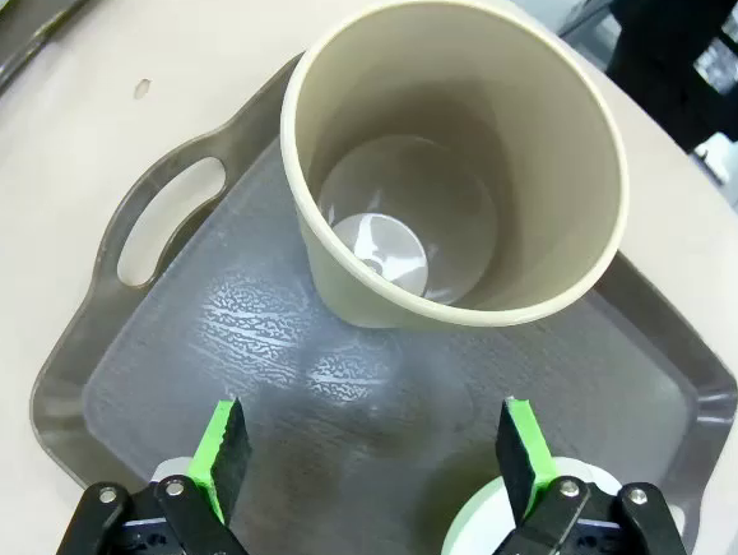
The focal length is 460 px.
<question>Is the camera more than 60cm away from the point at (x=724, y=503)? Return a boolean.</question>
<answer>false</answer>
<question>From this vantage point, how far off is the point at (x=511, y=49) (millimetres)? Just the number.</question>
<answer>117</answer>
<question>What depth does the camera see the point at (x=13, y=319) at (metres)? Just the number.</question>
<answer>0.226</answer>
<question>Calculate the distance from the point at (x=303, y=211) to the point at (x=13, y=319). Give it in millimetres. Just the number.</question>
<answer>247</answer>
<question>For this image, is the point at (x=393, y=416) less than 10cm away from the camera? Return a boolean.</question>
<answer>false</answer>
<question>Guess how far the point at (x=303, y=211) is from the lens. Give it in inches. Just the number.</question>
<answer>3.7</answer>
